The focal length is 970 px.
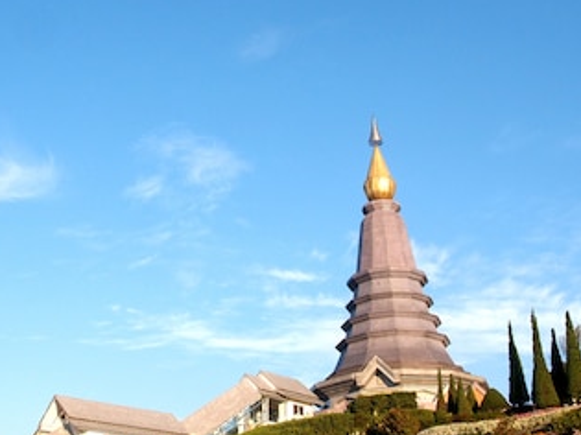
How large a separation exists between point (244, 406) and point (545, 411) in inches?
922

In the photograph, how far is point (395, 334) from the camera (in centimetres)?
7591

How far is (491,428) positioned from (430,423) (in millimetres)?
6497

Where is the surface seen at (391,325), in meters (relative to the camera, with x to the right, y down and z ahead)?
(7.84, 8.41, 77.00)

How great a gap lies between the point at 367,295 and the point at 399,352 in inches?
292

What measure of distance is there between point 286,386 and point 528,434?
93.8 ft

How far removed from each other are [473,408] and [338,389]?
16056mm

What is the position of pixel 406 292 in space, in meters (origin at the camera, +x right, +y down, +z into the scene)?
(9.29, 6.01, 79.54)

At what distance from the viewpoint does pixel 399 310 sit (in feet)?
256

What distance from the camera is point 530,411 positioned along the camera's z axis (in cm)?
5933

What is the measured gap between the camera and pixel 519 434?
1911 inches

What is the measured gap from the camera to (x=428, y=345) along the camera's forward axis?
75617 millimetres

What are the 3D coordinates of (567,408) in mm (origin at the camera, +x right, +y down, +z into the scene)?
(14183, 9823, 51692)

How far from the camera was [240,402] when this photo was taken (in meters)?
69.8

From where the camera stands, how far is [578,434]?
36.1m

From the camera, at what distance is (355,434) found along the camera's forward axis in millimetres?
56309

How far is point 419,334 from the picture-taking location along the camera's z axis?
76.5 meters
